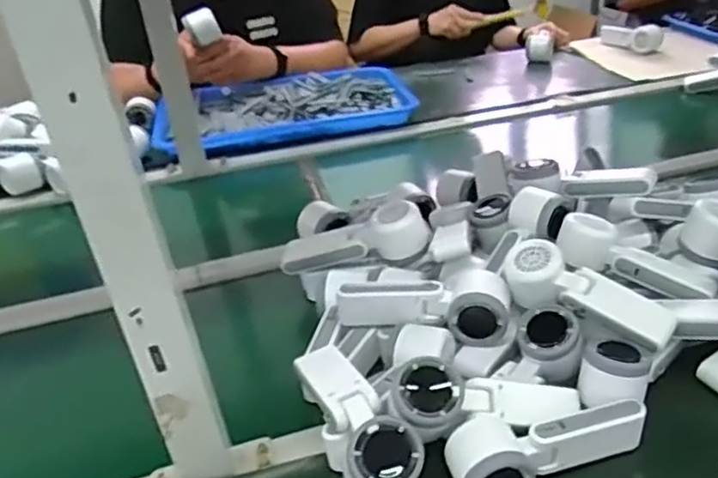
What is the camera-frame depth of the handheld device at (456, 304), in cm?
68.2
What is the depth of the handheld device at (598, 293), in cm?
63.8
